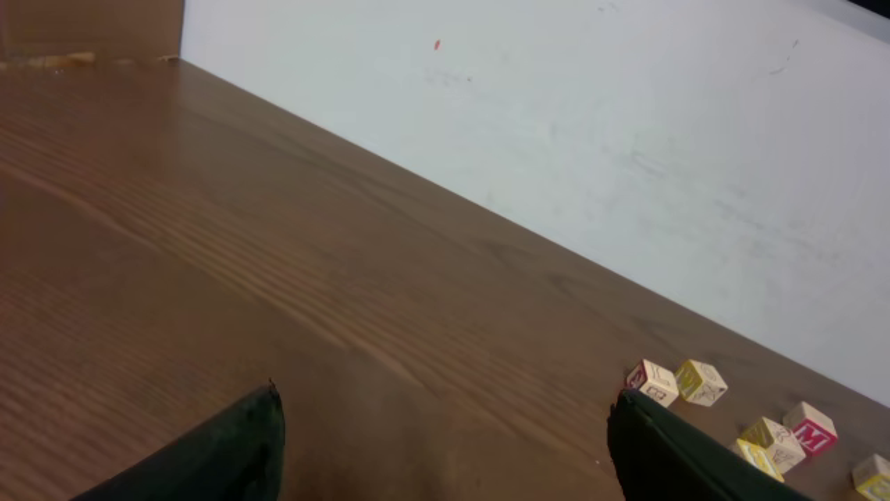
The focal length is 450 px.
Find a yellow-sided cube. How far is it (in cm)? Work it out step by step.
Location: (702, 387)
Opposite edges: (684, 398), (714, 367)
Size in the image = sqrt((714 - 684)^2 + (398 - 367)^2) = 43 px
Real size ≈ 4.2 cm
Distance from the camera = focal length * real size / size in the image = 450 * 4.2 / 43 = 44.0 cm
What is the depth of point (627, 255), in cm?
59.0
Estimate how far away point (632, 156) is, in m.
0.538
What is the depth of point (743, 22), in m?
0.459
